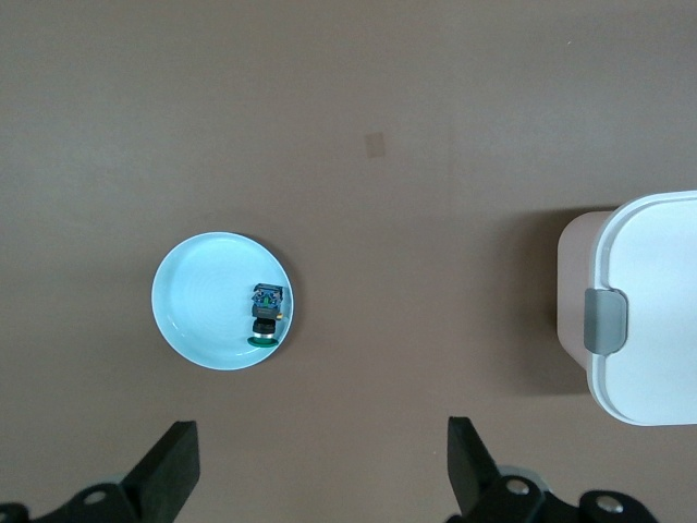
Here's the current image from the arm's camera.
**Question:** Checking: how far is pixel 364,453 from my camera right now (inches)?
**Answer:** 23.6in from the camera.

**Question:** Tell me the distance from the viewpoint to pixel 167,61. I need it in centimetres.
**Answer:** 51.4cm, roughly.

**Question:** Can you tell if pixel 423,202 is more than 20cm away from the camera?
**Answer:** yes

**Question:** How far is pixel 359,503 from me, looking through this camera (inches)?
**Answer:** It's roughly 24.1in from the lens.

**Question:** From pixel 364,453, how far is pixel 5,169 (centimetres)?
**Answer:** About 60.8cm apart.

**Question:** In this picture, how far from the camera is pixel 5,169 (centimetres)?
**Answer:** I'd say 53.8cm.

